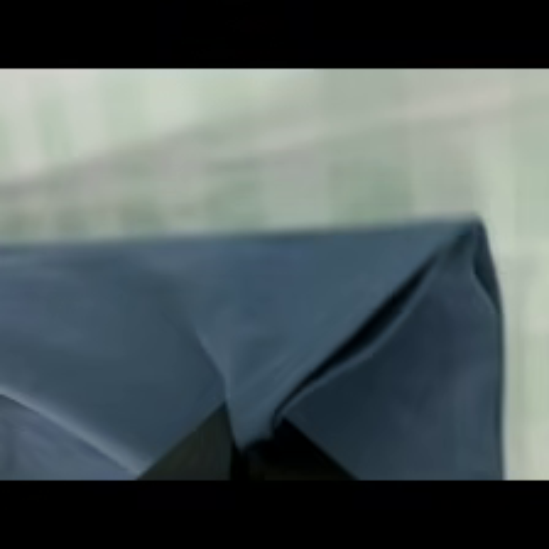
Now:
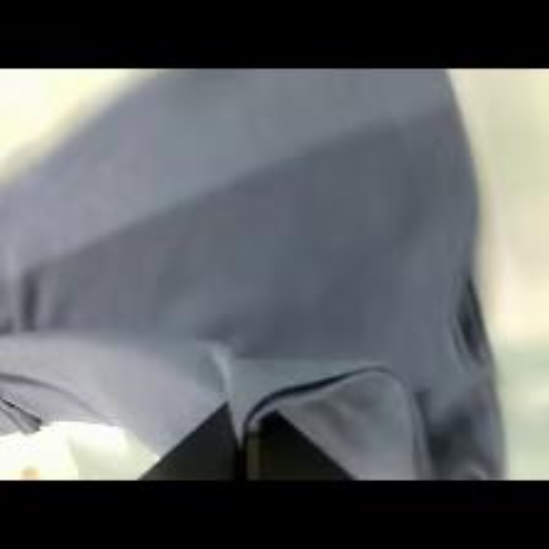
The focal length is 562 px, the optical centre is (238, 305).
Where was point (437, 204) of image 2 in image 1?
[465, 411]
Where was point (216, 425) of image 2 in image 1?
on the gripper
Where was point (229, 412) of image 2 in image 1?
on the gripper
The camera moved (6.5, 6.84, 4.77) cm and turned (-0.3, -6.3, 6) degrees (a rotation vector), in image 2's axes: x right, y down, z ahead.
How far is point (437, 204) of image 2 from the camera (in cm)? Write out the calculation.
Match in image 1: (465, 411)
Lens distortion: small
Without the rotation = (465, 411) rotated by (0.3, 6.3, -6) degrees = (551, 385)
Parallax in y = 385 - 204 = 181 px
Pixels from centre = 385 - 305 = 80 px
Depth = (focal length * move down - pixels from centre * move ahead) / parallax = (562 * 6.84 - 80 * 4.77) / 181 = (3844.08 - 381.6) / 181 = 3462.48 / 181 = 19.1 cm
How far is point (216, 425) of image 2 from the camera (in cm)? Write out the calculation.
Match in image 1: it moves with the camera, so can't triangulate
Depth by eye ≈ 16.6 cm
